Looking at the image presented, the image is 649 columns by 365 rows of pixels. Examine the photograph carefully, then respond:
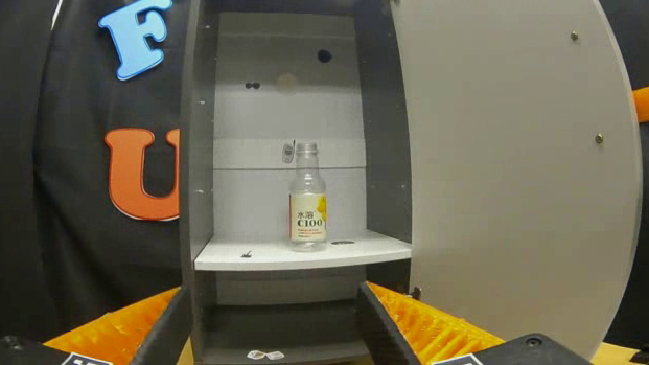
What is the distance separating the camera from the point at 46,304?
2.299ft

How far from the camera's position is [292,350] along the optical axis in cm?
50.9

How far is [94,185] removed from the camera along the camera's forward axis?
0.800 metres

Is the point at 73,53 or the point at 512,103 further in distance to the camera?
the point at 73,53

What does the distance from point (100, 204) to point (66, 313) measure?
1.535 feet

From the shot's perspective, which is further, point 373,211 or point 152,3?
point 152,3

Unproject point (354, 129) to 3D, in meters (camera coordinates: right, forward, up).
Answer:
(0.072, 0.762, 0.138)

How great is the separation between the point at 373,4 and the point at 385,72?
0.177 metres

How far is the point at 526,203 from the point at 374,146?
17.37 inches

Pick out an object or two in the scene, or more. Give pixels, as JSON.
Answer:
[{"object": "lone grey cabinet", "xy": [288, 150]}]

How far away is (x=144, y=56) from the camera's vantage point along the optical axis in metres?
0.861

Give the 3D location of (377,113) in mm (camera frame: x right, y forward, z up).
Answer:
(112, 667, 158)

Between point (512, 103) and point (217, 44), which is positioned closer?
point (512, 103)

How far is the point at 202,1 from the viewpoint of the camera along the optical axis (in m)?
0.453

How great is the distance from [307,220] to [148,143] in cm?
58.4

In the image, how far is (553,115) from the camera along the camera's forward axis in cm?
24.3

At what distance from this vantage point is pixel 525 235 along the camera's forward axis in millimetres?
287

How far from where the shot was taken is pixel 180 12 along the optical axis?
895 millimetres
